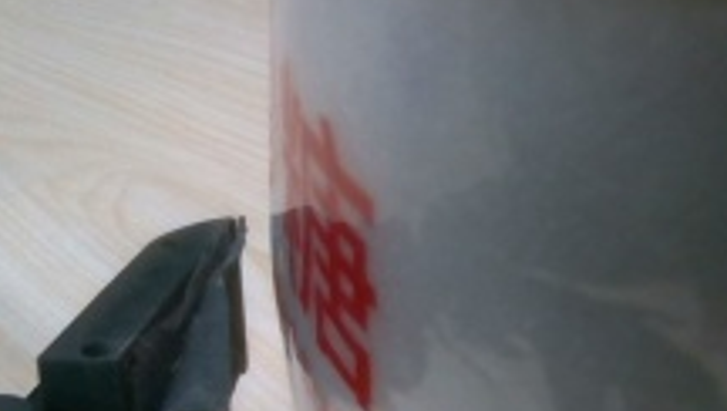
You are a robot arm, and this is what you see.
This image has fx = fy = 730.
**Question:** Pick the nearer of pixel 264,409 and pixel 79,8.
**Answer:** pixel 264,409

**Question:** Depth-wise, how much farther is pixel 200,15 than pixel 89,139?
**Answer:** 13.2 cm

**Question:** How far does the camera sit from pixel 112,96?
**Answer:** 36.0 cm

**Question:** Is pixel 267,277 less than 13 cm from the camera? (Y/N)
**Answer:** N

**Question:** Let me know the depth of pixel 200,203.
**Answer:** 27.1 cm

